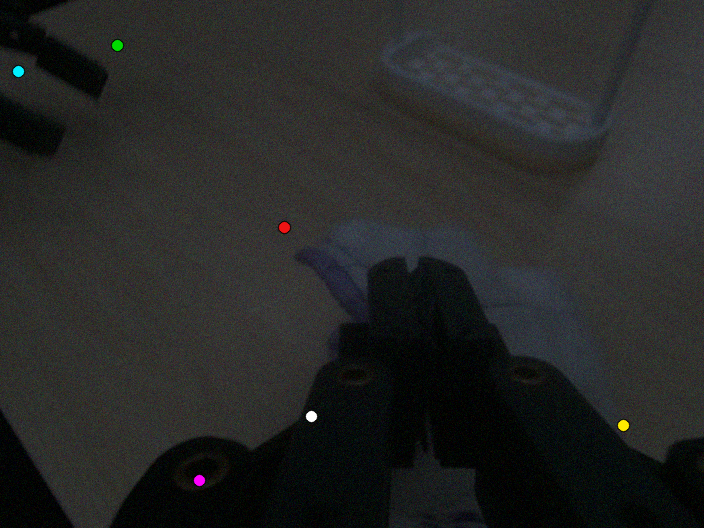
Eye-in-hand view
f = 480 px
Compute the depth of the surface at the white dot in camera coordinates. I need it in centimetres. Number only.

6.1

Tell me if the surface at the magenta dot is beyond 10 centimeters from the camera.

no

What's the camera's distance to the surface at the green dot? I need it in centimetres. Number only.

41.8

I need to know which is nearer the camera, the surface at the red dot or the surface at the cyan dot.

surface at the red dot

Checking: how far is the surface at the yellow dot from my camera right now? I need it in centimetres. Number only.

19.7

